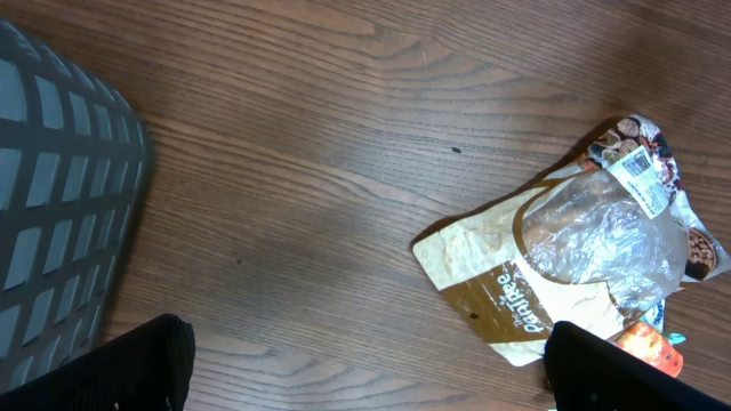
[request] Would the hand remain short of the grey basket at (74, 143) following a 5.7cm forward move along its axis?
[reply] yep
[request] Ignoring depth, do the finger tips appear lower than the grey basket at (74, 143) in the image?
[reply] yep
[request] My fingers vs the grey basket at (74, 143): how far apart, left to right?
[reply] 0.143m to the left
